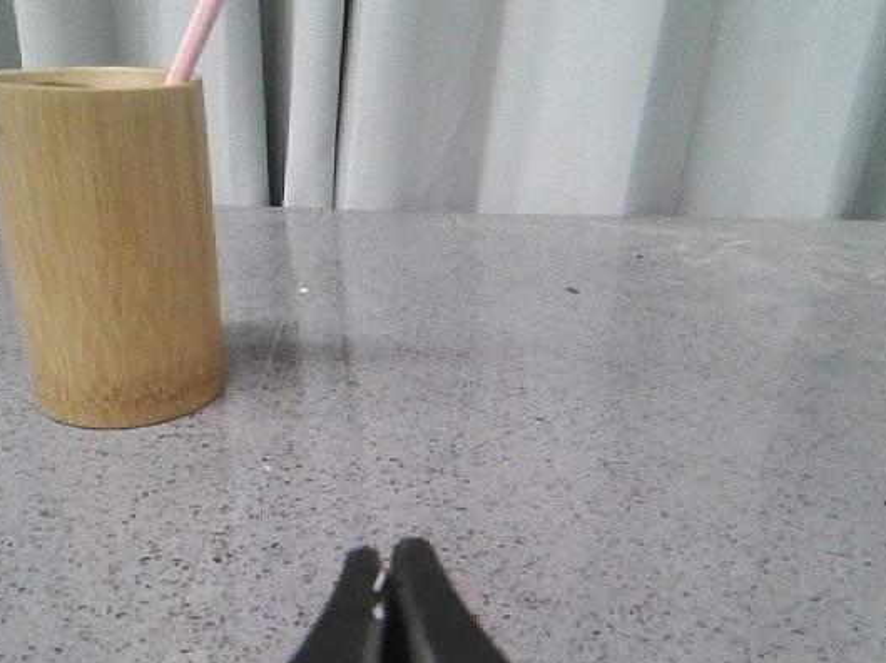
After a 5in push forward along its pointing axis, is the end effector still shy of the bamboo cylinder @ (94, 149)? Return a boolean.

True

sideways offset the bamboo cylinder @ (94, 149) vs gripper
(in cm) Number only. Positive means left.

10.2

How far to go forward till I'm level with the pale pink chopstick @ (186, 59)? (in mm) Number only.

218

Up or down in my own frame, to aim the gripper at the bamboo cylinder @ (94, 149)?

up

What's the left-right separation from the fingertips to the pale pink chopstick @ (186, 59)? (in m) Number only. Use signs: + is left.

0.075

